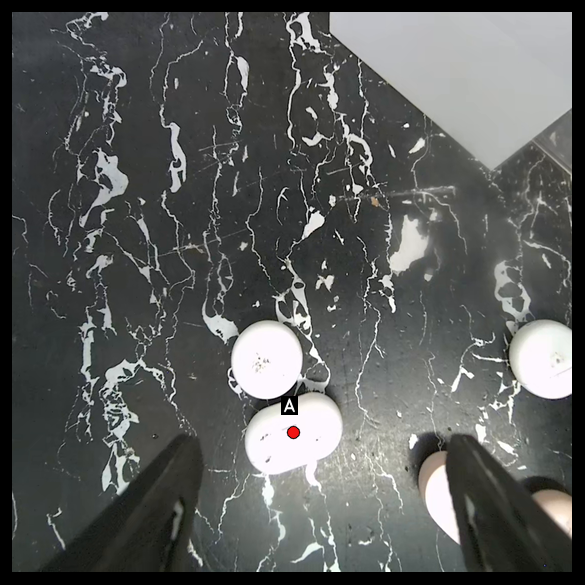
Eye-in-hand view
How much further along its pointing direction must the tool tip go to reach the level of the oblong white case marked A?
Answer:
90 millimetres
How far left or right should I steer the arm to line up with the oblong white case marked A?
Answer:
22 millimetres to the left
